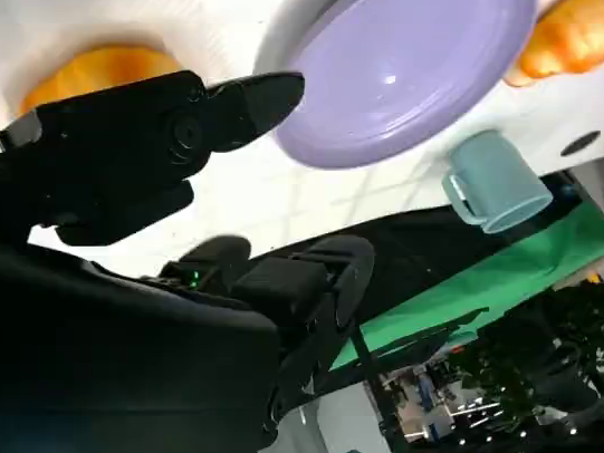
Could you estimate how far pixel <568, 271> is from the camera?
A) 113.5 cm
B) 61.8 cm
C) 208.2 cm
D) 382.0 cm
A)
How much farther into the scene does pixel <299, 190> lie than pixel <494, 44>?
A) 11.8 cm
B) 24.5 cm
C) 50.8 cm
A)
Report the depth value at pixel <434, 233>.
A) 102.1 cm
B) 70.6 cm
A)
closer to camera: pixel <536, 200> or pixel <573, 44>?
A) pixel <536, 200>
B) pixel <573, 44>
B)
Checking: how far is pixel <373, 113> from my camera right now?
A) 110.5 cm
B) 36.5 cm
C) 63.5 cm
B)
